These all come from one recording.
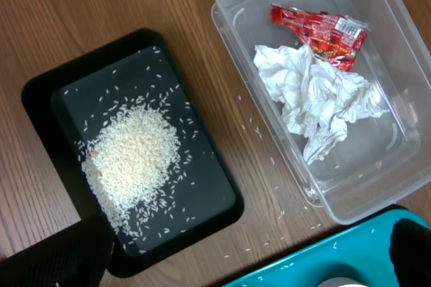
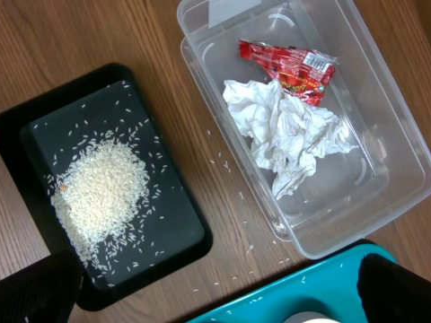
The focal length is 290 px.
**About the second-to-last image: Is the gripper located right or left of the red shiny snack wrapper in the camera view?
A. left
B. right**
A. left

